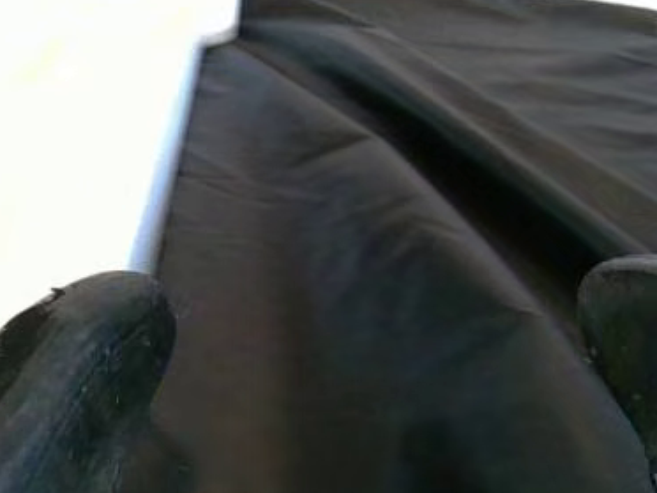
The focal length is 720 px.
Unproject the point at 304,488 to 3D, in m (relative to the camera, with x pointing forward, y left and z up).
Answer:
(0.150, 0.005, -0.051)

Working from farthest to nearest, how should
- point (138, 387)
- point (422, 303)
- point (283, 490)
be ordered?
1. point (422, 303)
2. point (283, 490)
3. point (138, 387)

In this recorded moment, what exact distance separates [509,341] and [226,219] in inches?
4.44

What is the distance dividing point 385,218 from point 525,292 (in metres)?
0.055

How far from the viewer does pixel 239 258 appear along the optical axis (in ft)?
0.757

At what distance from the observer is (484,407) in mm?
169

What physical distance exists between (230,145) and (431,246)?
0.114m

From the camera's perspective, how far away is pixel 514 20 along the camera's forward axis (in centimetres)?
50.8

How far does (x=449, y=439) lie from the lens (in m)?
0.161

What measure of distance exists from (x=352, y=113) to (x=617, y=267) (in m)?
0.235

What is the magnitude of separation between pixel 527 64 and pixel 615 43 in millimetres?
108

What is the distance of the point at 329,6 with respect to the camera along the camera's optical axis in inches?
17.12

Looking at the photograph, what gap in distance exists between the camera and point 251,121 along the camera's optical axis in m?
0.315

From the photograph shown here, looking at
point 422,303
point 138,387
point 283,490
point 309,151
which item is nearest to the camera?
point 138,387

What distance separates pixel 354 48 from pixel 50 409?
1.095 feet

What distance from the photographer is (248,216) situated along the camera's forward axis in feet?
0.837

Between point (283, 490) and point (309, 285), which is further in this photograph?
point (309, 285)

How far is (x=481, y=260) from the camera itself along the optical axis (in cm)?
21.7

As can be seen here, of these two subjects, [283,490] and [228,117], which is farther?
[228,117]

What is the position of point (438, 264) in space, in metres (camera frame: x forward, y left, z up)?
(0.217, -0.034, -0.005)

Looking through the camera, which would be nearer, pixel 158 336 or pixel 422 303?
pixel 158 336

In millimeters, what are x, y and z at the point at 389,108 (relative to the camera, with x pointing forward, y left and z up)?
(323, -28, 64)

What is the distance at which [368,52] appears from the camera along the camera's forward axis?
37.0 centimetres
